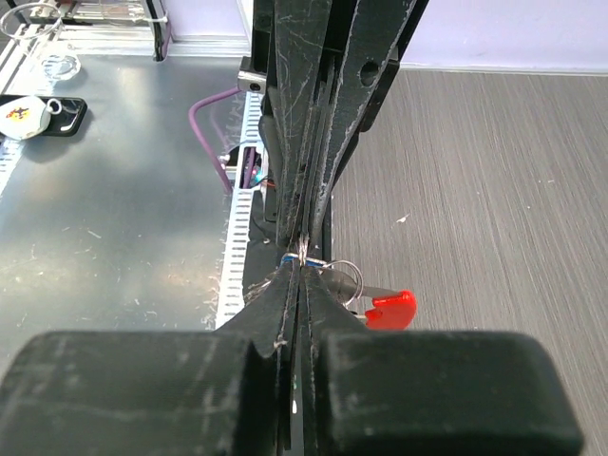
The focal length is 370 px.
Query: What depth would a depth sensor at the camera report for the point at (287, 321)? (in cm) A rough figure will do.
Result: 9
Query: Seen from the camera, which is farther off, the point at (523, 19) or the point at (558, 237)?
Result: point at (523, 19)
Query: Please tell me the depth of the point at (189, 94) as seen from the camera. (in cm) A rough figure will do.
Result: 63
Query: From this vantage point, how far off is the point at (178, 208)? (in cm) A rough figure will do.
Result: 52
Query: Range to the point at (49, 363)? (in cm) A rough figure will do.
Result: 3
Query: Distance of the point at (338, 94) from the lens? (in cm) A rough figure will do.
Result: 15
